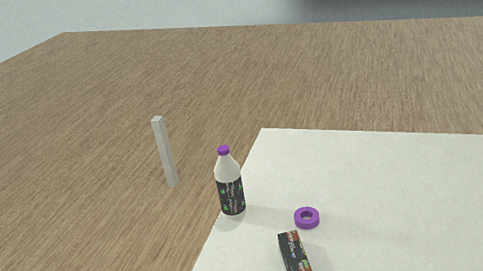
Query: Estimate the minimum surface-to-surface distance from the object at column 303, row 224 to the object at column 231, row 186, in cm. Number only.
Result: 13.5
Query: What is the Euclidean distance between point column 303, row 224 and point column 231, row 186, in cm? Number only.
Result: 20.3
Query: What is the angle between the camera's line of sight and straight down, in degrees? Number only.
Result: 60
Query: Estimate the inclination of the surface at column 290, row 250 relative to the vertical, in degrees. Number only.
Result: 90
